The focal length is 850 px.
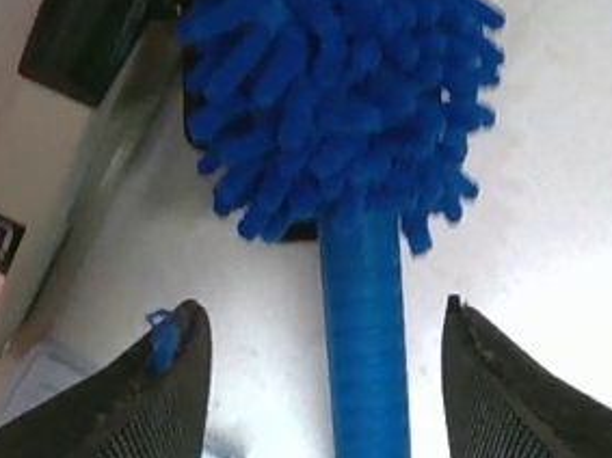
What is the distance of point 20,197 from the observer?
24.4 cm

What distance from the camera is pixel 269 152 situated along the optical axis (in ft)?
0.75

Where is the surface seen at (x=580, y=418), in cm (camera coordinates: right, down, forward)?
(3.1, 2.1, 9.4)

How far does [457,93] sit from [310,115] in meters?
0.04

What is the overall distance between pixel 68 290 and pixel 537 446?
0.23m

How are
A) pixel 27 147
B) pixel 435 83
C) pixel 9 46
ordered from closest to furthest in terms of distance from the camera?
pixel 435 83 → pixel 27 147 → pixel 9 46

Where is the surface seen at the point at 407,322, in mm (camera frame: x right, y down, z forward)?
(35, 32, 292)

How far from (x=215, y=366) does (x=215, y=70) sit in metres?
0.11

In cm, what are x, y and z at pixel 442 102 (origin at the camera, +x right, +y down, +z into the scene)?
(3.7, -3.4, 22.7)

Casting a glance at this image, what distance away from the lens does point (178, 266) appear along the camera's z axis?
0.29 meters

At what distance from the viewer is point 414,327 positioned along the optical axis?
292mm

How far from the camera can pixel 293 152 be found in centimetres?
22.4

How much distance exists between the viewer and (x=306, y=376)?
289 millimetres

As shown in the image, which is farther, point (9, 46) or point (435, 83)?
point (9, 46)

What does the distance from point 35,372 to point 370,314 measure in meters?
0.11

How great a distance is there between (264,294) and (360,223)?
5.8 centimetres

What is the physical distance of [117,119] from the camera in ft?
0.91

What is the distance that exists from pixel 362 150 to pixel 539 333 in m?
0.11

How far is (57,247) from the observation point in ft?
0.90

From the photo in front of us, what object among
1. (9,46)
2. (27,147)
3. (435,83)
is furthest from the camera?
(9,46)

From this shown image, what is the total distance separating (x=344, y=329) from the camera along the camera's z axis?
0.843 feet
